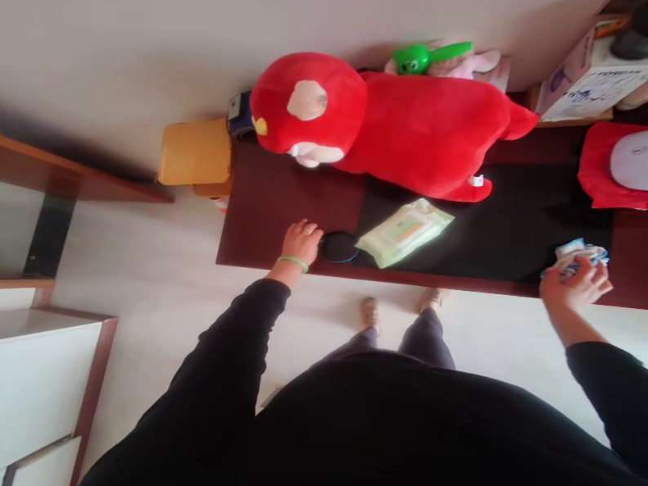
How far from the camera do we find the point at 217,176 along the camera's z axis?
0.79 m

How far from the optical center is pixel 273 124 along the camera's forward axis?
447 mm

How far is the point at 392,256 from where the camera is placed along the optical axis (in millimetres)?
527

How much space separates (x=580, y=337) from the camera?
381 mm

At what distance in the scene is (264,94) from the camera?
432mm

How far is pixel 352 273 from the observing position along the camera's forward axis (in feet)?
1.92

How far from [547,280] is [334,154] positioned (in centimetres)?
53.7

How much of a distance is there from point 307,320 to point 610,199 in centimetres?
115.5

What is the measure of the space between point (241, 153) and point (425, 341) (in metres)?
0.85

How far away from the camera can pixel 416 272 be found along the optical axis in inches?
23.38

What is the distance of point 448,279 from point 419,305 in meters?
0.78

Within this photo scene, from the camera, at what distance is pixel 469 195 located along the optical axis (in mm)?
521

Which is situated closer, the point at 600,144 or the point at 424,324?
the point at 600,144

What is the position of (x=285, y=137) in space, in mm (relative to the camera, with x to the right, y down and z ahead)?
(-65, -237, 456)

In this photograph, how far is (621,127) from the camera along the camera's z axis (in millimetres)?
539

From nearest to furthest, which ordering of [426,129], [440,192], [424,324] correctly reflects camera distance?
[426,129] → [440,192] → [424,324]

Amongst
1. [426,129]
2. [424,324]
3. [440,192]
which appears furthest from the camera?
[424,324]

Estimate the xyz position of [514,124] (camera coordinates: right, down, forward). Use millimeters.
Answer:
(342, -278, 464)

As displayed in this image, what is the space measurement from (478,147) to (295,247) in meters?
0.40

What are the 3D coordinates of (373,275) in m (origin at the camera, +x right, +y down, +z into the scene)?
(0.118, 0.103, 0.589)

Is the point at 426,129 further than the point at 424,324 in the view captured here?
No

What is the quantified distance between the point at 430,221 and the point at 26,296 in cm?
231.7
